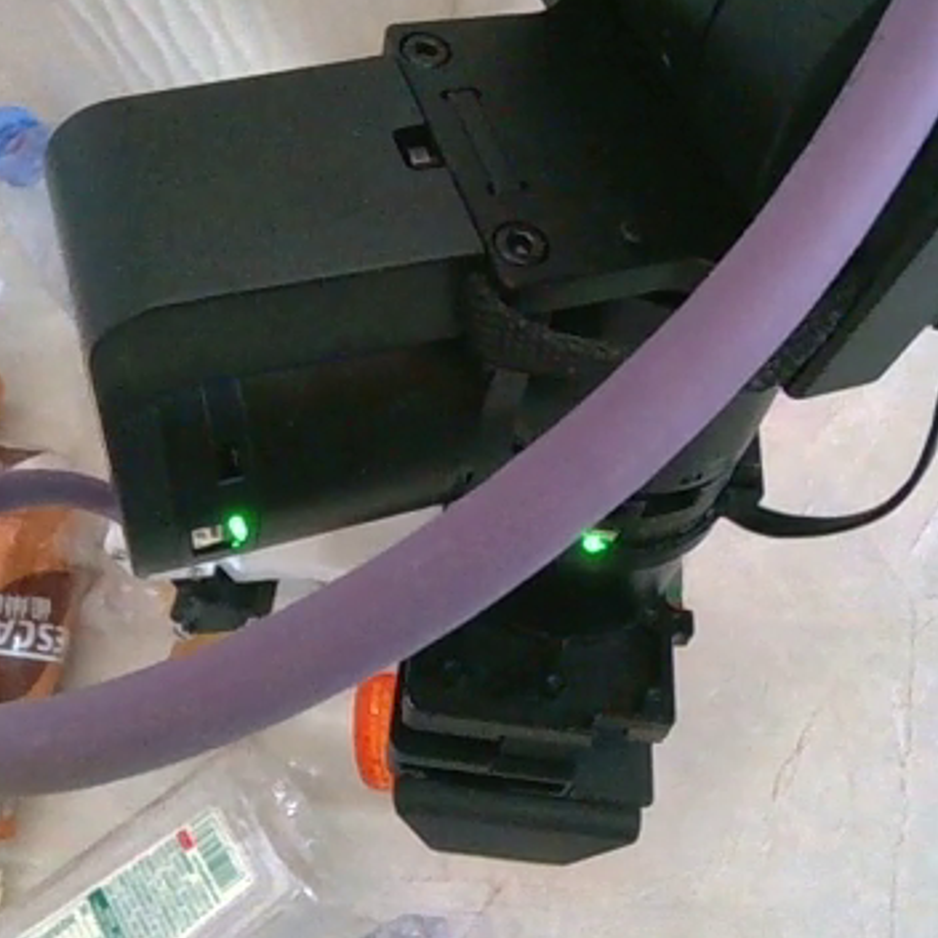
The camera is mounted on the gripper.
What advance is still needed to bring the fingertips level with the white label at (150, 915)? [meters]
It's 0.142m.
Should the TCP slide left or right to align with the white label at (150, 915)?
It's left for the white label at (150, 915).
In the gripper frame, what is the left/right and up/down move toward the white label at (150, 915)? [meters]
The gripper should go 0.095m to the left and 0.178m down.
